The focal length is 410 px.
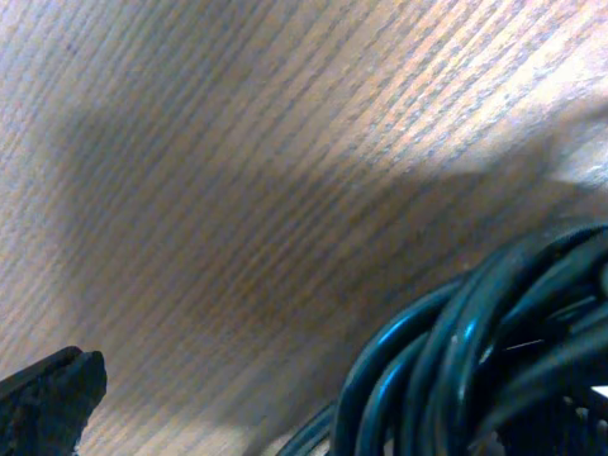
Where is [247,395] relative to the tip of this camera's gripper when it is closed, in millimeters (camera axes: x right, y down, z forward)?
(-12, 14, 22)

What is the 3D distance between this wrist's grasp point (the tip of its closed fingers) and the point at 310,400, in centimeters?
2.4

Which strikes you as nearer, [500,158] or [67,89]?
[500,158]

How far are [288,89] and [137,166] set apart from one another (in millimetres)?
49

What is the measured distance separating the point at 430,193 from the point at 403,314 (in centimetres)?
3.0

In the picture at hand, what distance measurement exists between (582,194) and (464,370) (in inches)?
1.89

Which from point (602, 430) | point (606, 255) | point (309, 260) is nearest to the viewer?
point (602, 430)

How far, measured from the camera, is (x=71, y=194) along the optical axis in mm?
123

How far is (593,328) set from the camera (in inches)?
3.32

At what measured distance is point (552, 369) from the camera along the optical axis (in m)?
0.08

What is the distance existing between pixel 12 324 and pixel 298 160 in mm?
112

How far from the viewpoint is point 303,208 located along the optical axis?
108 millimetres

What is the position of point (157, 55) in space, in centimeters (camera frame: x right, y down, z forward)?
(-4.0, -4.8, 11.1)

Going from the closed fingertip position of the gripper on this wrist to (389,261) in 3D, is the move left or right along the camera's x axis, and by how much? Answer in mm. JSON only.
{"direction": "right", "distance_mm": 25}

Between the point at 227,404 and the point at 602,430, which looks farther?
the point at 227,404

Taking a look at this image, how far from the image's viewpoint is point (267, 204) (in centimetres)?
11.0

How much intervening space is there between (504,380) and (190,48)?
0.362 ft

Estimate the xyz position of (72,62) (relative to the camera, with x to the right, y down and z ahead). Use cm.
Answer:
(-6.8, -4.8, 11.7)

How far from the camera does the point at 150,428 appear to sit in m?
0.13

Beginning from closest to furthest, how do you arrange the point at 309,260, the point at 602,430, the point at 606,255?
the point at 602,430, the point at 606,255, the point at 309,260

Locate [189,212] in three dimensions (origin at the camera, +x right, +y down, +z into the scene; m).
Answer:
(-0.032, -0.004, 0.115)

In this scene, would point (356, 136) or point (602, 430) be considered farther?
point (356, 136)

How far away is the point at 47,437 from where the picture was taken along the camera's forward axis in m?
0.08

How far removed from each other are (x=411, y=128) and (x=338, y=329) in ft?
0.18

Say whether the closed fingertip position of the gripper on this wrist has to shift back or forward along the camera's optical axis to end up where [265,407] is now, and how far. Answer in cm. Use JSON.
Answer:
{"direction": "forward", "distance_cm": 2.2}

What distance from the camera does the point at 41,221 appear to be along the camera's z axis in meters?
0.13

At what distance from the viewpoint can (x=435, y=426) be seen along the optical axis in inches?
3.41
